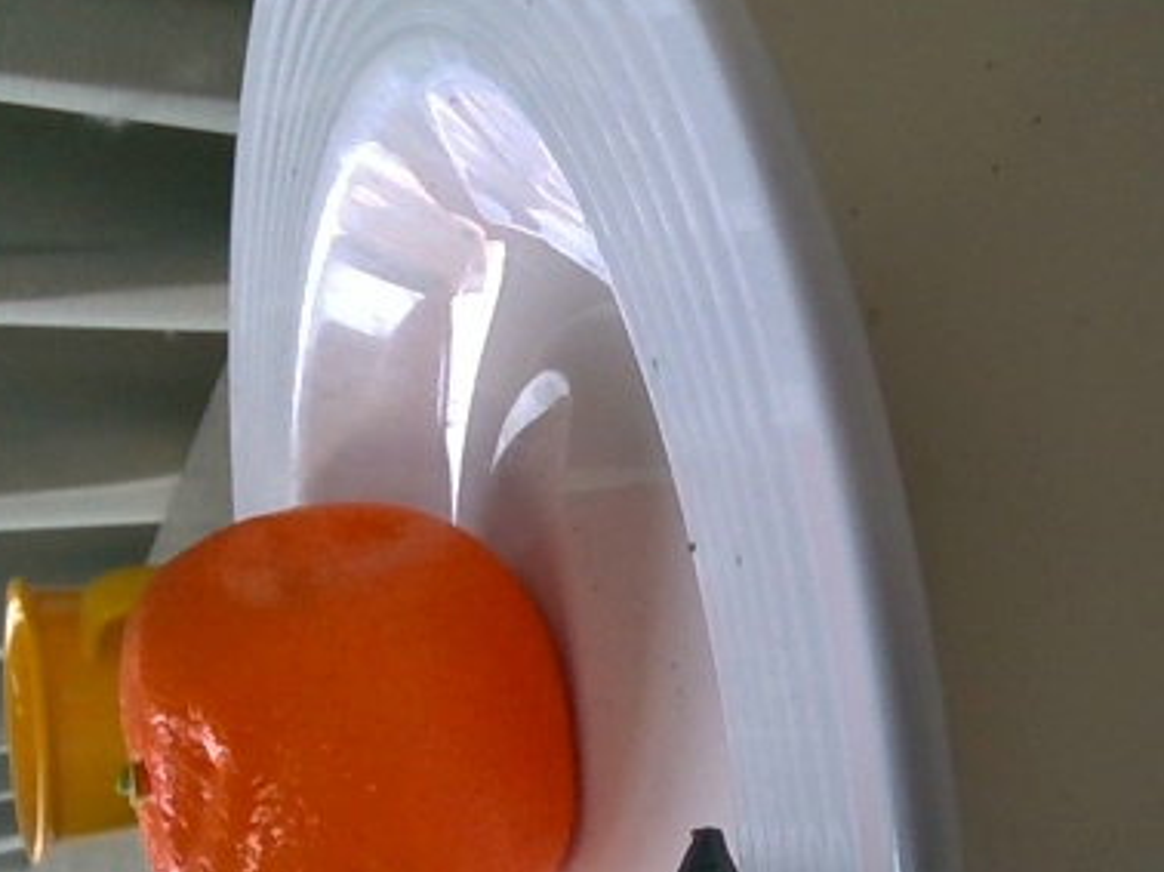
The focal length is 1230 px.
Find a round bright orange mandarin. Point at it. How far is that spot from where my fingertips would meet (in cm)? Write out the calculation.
Where the fingertips would meet: pixel (792, 866), depth ≈ 10.0 cm
Round bright orange mandarin: pixel (343, 685), depth ≈ 14.6 cm
Ahead = object depth - fingertip depth = 14.6 - 10.0 = 4.6 cm
Right of the fingertips ≈ -5.0 cm
Down from the fingertips ≈ -1.1 cm
Straight-line distance = √(ahead² + right² + down²) = √(4.6² + (-5.0)² + (-1.1)²) = 6.9 cm
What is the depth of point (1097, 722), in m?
0.115
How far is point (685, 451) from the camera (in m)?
0.079
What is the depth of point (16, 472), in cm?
42.4
